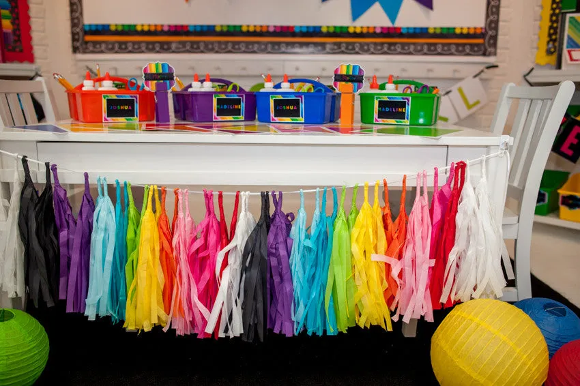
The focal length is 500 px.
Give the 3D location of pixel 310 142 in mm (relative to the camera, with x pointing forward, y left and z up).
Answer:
(1392, -56, 141)

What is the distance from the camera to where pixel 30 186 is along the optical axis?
1.42m

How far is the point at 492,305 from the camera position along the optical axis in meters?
1.32

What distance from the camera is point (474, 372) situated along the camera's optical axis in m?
1.22

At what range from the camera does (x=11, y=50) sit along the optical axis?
2953 millimetres

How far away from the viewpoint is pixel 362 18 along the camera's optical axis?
3.16 meters

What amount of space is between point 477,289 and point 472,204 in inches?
9.7

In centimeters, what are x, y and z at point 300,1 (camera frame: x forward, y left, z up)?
(314, -7, 120)

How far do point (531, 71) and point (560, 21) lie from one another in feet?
1.10

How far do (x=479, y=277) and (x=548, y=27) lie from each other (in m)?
2.33

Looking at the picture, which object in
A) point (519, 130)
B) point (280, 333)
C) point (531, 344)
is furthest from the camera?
point (519, 130)

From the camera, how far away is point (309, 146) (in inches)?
56.6

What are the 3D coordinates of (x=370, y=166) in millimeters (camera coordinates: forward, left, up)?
(1465, -234, 77)

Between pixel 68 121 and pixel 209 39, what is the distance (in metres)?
1.58

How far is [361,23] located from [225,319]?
2.34 meters

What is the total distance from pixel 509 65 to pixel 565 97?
5.62ft

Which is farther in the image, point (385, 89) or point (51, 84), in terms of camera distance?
point (51, 84)

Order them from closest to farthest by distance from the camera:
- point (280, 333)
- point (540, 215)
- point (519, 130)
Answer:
point (280, 333), point (519, 130), point (540, 215)

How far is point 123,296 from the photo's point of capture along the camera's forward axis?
1.46m

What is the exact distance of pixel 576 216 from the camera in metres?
2.81

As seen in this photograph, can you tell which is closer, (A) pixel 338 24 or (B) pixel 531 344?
(B) pixel 531 344

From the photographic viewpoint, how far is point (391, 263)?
1.43 metres

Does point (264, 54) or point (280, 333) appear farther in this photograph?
point (264, 54)
